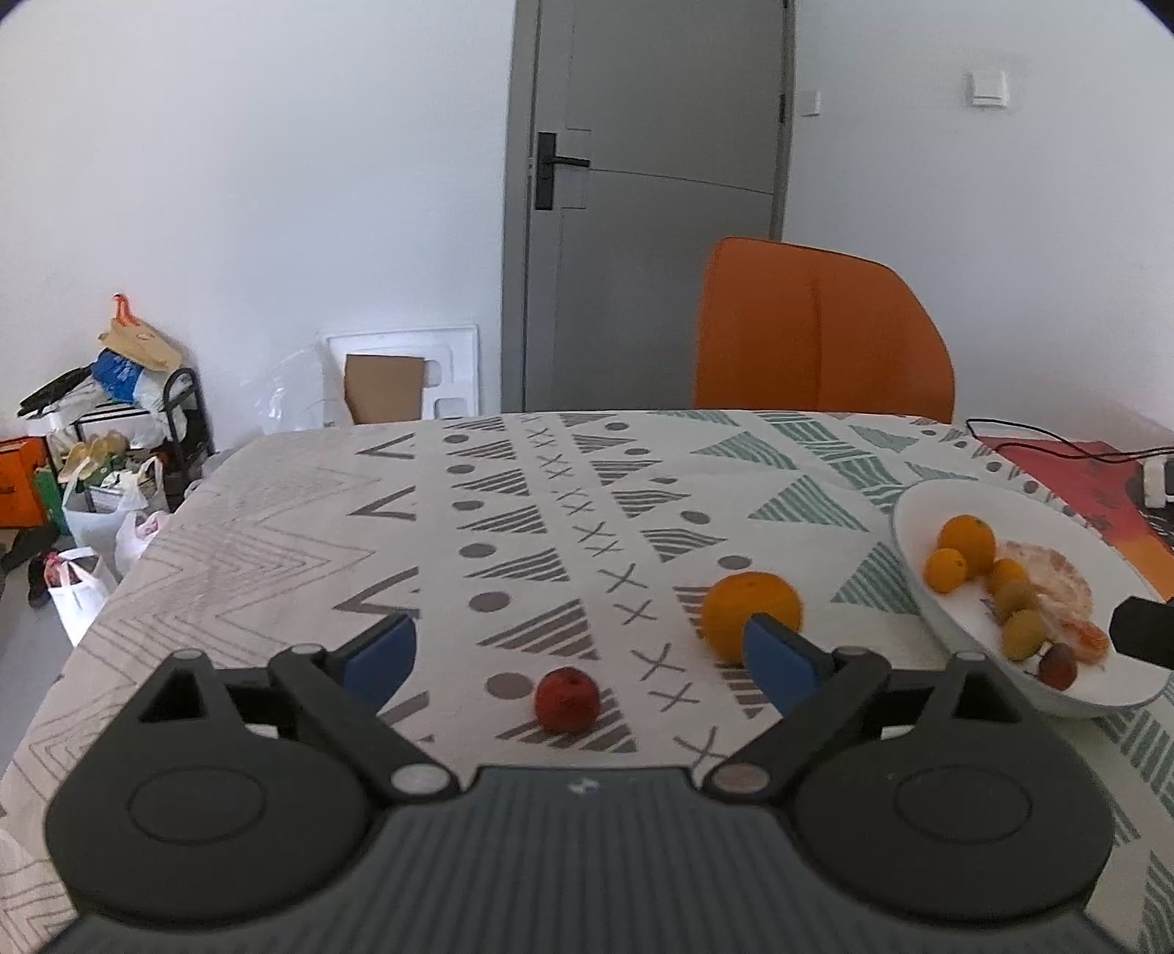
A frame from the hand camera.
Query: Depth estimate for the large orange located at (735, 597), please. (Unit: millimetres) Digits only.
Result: 213
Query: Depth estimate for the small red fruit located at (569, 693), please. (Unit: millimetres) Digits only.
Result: 181
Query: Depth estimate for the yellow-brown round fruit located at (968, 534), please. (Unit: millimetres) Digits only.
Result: 254
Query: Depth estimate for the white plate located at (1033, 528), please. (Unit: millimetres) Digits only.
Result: 273
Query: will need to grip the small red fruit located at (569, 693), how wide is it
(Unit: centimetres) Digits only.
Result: 2.3
